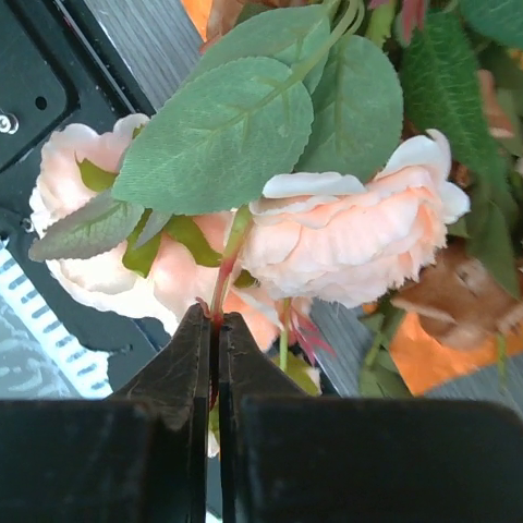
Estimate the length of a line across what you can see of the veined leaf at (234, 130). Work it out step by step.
Actual size: about 4.8 cm
Opposite edges: (141, 204), (299, 80)
Size in the image = sqrt((299 - 141)^2 + (204 - 80)^2) = 201 px
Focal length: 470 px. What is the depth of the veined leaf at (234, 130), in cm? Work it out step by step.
Distance from the camera = focal length * actual size / size in the image = 470 * 4.8 / 201 = 11.2 cm
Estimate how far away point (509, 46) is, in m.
0.152
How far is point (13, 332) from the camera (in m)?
0.285
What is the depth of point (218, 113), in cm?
11.1
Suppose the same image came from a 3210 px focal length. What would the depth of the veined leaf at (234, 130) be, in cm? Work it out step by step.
Distance from the camera = focal length * actual size / size in the image = 3210 * 4.8 / 201 = 76.7 cm
